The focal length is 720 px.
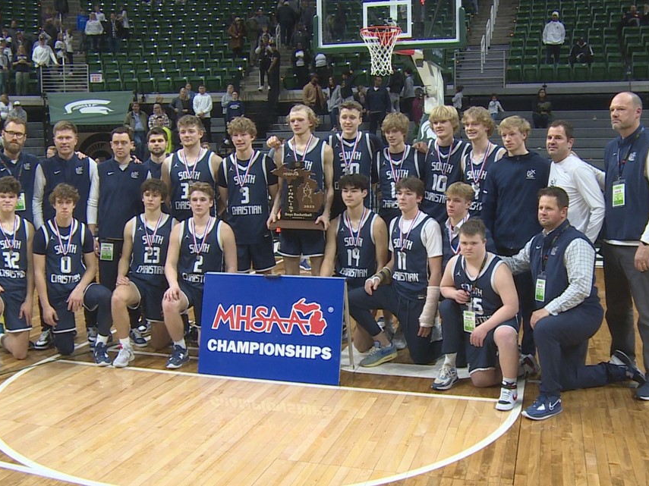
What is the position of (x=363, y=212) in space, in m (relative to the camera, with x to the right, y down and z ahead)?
(0.29, -0.22, 5.35)

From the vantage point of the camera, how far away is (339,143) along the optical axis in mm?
5612

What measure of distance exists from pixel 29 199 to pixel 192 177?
135 cm

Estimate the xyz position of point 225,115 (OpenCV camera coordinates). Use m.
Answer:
(-2.14, -2.74, 15.55)

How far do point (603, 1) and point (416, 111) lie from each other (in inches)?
274

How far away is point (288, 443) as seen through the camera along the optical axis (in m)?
3.85

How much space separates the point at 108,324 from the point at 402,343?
7.43 feet

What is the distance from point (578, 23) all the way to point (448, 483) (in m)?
16.1

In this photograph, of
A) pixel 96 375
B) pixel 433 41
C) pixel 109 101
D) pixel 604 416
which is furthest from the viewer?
pixel 109 101

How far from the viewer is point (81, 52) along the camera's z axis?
63.8 ft

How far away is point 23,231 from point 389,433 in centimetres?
324

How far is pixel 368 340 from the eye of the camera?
5577 mm

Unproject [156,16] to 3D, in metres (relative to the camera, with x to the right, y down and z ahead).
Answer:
(-4.76, -6.43, 20.46)

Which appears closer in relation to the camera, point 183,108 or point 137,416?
point 137,416

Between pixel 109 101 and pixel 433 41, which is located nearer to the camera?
pixel 433 41

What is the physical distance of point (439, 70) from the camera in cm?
1242

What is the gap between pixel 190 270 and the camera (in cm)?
542

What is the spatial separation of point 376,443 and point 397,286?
154cm

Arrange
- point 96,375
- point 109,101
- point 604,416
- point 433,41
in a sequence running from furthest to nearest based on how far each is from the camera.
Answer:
point 109,101
point 433,41
point 96,375
point 604,416

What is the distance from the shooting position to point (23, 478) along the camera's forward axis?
3446mm

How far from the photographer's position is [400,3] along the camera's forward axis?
11.0m

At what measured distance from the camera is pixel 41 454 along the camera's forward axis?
3717mm

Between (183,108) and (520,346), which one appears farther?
(183,108)
